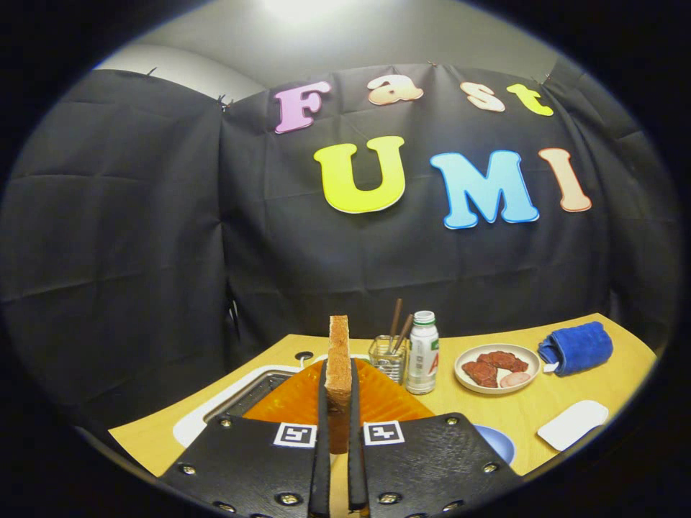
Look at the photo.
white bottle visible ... yes
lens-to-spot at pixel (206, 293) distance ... 79.8 cm
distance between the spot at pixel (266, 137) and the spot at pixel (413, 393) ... 116.2 cm
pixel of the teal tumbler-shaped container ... not in frame
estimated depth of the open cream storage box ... can't see any open cream storage box
